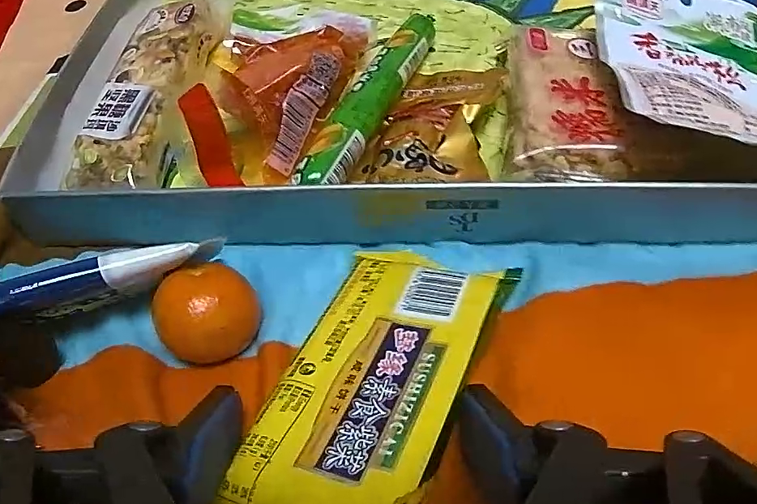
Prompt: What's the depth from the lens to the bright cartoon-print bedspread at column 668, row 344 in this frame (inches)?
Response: About 6.3 inches.

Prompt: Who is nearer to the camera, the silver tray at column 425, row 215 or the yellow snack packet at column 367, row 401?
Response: The nearer one is the yellow snack packet.

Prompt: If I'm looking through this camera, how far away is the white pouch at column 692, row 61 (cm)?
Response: It's 23.5 centimetres away.

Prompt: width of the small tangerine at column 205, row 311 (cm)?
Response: 3.3 centimetres, roughly.

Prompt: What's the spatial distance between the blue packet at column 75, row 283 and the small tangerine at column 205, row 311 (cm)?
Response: I'd say 4.3 centimetres.

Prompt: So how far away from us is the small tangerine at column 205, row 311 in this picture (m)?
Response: The depth is 0.176 metres.

